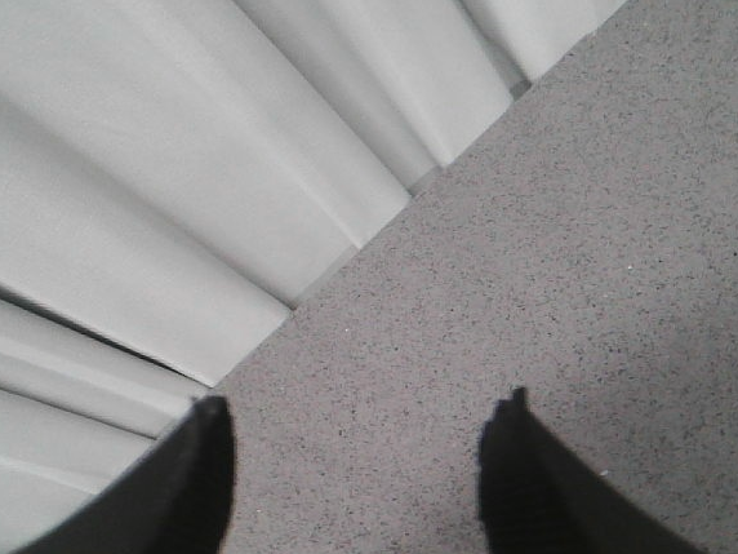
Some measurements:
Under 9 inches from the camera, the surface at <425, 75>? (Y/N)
N
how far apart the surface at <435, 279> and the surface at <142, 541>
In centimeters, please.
48.1 centimeters
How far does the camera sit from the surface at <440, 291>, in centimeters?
53.5 centimeters
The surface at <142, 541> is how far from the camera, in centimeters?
6.9 centimeters
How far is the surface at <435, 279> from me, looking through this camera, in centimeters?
54.3 centimeters
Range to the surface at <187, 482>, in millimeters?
84 millimeters
